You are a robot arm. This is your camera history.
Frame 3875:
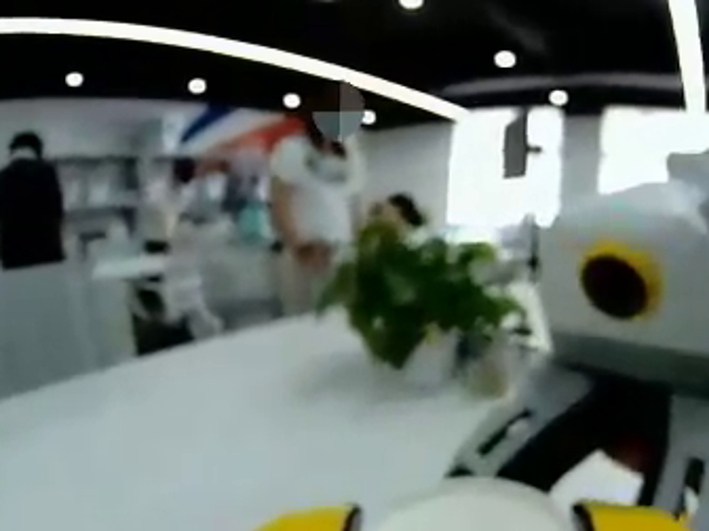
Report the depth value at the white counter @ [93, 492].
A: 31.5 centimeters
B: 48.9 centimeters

B

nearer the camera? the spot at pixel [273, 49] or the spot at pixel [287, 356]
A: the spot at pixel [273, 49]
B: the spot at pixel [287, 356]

B

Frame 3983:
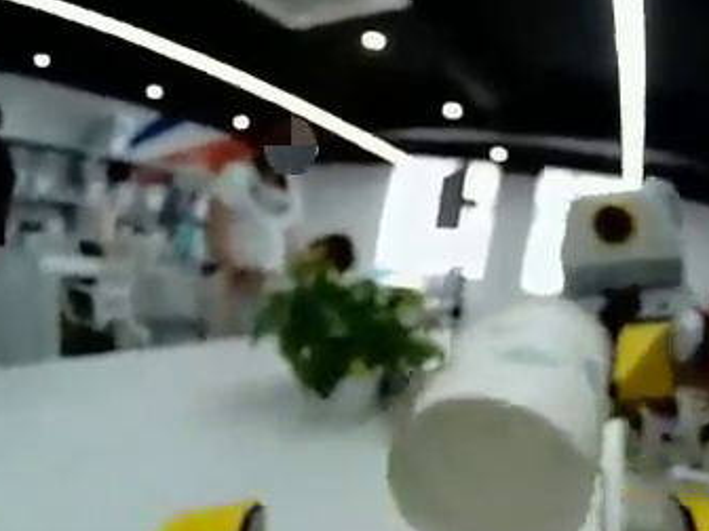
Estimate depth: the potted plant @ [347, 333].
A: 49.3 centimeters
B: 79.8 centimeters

B

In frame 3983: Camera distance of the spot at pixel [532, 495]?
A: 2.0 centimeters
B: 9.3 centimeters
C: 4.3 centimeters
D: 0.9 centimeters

B

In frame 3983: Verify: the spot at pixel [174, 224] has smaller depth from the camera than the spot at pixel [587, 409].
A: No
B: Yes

A

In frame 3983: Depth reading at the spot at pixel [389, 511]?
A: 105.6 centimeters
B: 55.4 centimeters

B

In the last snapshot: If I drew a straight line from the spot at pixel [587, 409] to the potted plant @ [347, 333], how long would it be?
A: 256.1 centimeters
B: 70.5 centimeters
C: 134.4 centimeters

B

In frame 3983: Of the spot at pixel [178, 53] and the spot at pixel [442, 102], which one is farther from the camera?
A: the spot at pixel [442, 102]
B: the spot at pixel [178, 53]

A

